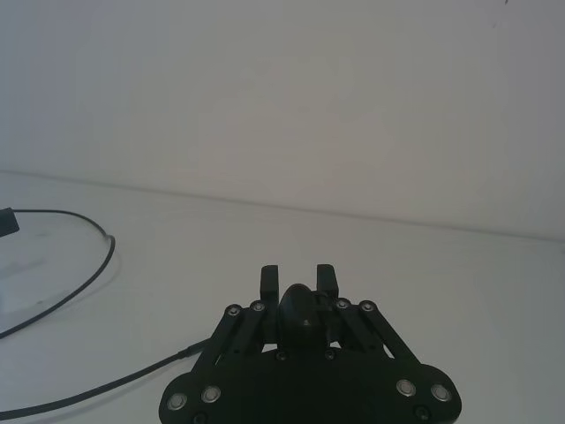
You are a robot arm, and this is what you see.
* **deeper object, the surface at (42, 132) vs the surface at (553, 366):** The surface at (42, 132).
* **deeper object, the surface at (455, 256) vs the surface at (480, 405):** The surface at (455, 256).
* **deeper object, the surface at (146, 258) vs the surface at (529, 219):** The surface at (529, 219).
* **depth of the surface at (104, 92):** 24 inches.
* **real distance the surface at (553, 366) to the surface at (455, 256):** 7 inches.
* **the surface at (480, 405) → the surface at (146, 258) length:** 15 inches.
